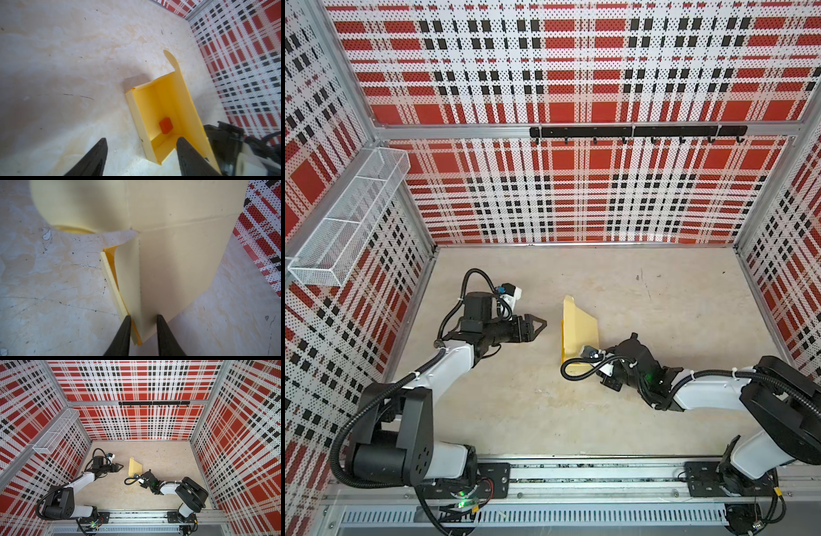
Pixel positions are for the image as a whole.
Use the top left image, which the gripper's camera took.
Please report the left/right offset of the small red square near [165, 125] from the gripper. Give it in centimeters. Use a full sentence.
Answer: In the left-right direction, the small red square near [165, 125] is displaced from the claw by 6.5 centimeters right.
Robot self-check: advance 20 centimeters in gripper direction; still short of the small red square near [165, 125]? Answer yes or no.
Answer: no
